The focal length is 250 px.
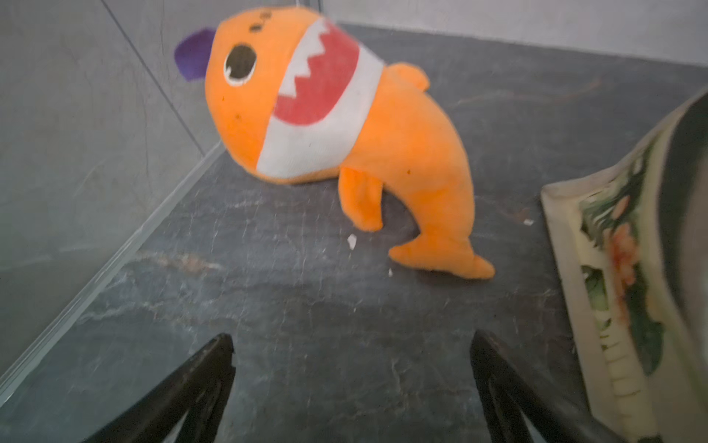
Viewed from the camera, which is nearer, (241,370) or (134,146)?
(241,370)

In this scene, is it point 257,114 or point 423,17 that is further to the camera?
point 423,17

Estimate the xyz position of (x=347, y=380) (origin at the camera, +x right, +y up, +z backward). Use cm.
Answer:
(-0.3, -8.4, -13.3)

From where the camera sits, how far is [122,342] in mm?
150

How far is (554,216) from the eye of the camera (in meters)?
0.178

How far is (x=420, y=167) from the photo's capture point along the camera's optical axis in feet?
0.509

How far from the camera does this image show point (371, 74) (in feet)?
0.493

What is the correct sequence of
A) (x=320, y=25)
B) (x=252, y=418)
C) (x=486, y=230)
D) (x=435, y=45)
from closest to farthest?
1. (x=252, y=418)
2. (x=320, y=25)
3. (x=486, y=230)
4. (x=435, y=45)

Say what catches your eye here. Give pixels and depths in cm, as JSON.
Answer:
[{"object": "side walls", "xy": [76, 153], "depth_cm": 18.6}, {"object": "orange plush toy", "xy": [345, 127], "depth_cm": 14.8}]

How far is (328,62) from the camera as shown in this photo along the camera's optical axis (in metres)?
0.142

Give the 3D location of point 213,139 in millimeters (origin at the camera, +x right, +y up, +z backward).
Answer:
(-167, 82, -296)

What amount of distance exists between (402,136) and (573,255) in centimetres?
13.3

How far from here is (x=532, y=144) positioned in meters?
0.217

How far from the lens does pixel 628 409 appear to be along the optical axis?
0.120 m

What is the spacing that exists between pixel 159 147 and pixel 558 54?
45.9 centimetres

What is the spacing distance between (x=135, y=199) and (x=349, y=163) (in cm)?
21.6

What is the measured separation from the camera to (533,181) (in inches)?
7.73

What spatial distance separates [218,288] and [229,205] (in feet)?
0.215
